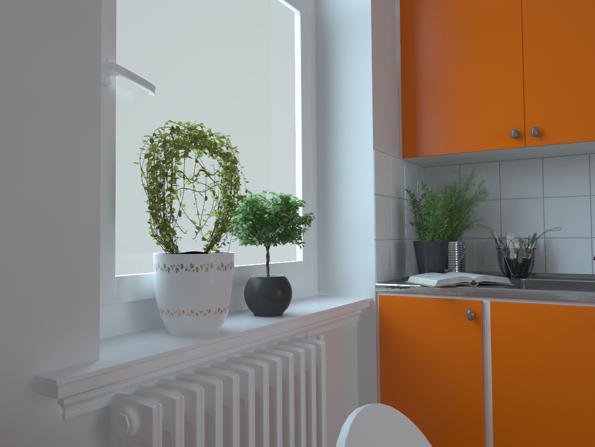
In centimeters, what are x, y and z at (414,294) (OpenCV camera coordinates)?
(52, 30, 202)

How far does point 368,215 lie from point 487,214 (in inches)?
29.6

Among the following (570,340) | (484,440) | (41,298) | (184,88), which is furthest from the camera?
(484,440)

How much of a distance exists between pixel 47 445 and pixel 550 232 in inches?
86.9

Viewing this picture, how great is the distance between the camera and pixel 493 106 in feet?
7.12

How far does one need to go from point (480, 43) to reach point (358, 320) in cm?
129

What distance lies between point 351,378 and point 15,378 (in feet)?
4.72

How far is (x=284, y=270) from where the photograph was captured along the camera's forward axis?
1970 millimetres

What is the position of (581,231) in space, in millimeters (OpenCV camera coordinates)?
(1336, 61, 2295)

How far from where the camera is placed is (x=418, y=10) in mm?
2357

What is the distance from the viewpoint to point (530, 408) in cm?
178

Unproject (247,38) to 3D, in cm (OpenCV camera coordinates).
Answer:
(-12, -64, 183)

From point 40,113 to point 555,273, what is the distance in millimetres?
2231

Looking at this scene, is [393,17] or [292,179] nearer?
[292,179]

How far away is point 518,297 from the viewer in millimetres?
1813

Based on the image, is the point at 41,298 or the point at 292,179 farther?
the point at 292,179

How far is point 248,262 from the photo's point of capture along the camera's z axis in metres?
1.80

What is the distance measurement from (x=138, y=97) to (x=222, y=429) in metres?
0.88

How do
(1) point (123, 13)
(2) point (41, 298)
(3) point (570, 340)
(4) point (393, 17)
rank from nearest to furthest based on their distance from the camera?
(2) point (41, 298), (1) point (123, 13), (3) point (570, 340), (4) point (393, 17)

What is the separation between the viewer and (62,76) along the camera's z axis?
3.31ft

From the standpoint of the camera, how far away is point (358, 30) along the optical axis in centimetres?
217

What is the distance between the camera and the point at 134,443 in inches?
40.6
